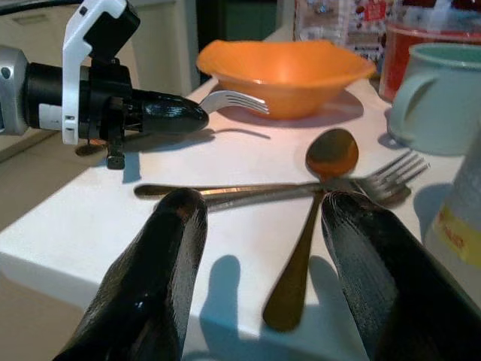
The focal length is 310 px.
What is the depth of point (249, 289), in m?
0.155
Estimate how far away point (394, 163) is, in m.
0.238
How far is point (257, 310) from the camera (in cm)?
14.5
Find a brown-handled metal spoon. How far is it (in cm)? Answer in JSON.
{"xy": [313, 206], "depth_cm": 20.2}
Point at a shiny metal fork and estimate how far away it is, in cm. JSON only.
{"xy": [234, 100], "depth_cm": 26.8}
